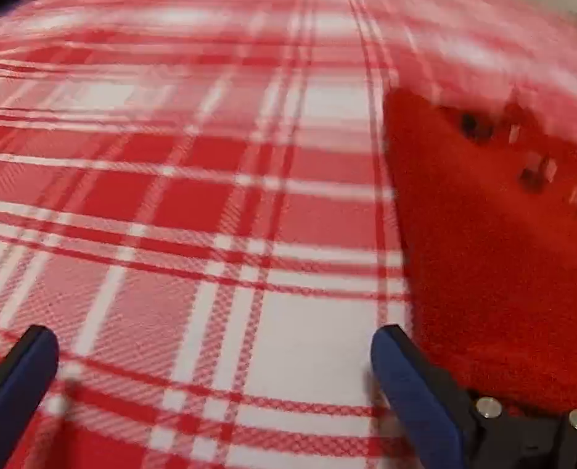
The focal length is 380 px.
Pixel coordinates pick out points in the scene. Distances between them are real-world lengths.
distance between the spot at (65, 148) and the spot at (437, 450): 230 millimeters
plaid bedspread position in the image: (112, 194)
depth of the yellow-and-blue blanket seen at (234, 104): not in view
